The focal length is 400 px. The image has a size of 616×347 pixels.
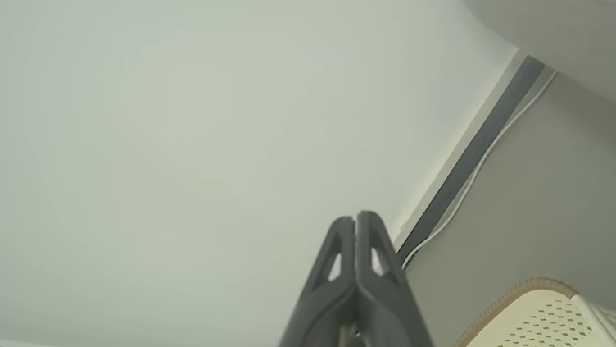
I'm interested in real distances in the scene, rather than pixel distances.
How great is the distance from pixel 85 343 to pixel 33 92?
1.841 feet

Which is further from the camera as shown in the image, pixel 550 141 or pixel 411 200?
pixel 411 200

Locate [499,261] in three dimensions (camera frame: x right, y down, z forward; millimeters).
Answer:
(324, 149, 652)

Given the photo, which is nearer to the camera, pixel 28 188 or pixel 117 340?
pixel 28 188

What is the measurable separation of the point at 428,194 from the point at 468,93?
0.213 meters

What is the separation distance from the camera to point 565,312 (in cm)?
40.7

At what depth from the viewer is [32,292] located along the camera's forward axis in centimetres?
82.3

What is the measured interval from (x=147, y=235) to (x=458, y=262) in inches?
23.28

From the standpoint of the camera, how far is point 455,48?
0.669 meters

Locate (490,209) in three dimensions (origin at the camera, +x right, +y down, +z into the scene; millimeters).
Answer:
(333, 66, 708)

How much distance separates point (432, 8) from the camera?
632 millimetres

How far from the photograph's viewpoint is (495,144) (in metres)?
0.748

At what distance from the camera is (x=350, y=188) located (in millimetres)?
787

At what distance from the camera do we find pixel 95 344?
909 millimetres

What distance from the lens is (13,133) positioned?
66.5cm

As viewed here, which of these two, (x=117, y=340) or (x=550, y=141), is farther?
(x=117, y=340)

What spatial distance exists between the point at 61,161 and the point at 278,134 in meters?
0.349

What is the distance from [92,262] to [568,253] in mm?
827

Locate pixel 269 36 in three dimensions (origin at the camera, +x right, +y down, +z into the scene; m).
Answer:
(-0.057, -0.207, 0.629)

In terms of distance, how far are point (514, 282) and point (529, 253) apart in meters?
0.053

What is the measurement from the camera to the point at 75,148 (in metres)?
0.687
